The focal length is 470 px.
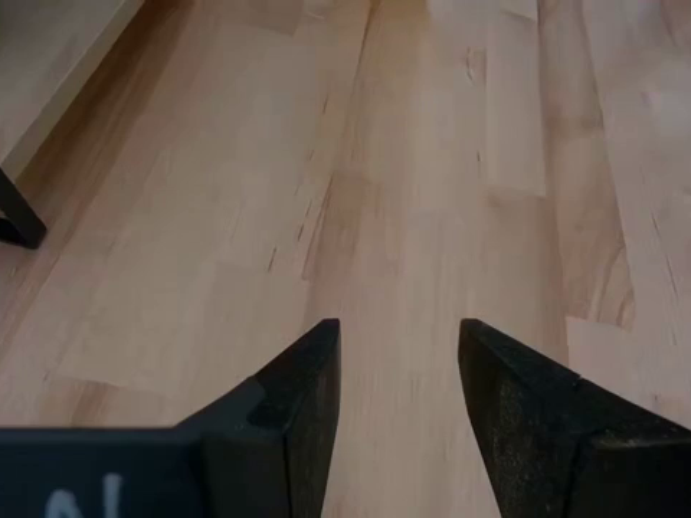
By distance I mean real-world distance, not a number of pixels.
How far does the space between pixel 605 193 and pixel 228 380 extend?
25.9 centimetres

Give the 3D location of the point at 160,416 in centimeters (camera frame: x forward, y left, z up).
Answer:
(19.1, 7.5, -6.4)

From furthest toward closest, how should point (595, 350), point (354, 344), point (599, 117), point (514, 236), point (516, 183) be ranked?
point (599, 117), point (516, 183), point (514, 236), point (595, 350), point (354, 344)

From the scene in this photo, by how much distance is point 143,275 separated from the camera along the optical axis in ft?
0.71

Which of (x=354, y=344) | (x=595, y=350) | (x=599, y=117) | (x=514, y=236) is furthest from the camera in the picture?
(x=599, y=117)

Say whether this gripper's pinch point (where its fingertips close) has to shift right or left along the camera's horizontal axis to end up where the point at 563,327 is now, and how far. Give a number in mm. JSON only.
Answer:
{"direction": "right", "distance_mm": 102}

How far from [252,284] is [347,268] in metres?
0.05

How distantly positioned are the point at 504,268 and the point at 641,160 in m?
0.16

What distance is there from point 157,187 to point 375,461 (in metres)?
0.17

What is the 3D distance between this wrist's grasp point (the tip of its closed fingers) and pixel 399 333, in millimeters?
119

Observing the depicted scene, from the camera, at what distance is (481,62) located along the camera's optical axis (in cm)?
33.8

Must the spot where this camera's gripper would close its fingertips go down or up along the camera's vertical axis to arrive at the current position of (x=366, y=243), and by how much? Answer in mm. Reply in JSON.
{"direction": "up", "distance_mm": 28}

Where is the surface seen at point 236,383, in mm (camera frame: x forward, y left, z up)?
(202, 47, -54)

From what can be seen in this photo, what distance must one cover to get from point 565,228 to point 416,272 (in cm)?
10.5

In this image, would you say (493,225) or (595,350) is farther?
(493,225)

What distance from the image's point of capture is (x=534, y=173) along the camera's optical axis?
11.60 inches

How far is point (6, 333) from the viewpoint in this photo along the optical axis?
7.72 inches

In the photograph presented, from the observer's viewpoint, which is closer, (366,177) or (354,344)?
(354,344)

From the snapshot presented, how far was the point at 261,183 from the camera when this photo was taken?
253 mm

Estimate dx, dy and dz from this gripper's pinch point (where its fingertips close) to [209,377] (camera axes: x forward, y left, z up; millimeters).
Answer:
(93, 73, -31)

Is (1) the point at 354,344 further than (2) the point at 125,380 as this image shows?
Yes

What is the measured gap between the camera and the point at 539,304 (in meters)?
0.25

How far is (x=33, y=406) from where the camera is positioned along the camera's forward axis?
18.5cm

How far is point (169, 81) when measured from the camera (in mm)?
275

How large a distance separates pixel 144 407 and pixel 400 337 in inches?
4.57

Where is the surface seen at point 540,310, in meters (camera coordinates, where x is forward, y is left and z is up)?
(0.247, -0.105, -0.028)

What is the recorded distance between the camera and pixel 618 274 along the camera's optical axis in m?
0.27
